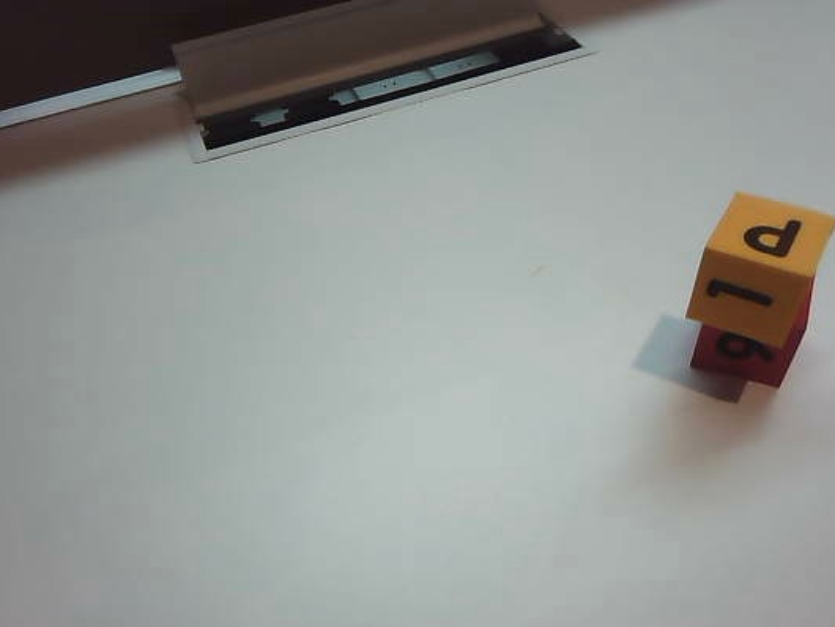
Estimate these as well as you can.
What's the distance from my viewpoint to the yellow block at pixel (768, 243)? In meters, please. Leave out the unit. 0.352
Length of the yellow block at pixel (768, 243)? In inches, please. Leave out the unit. 2.7
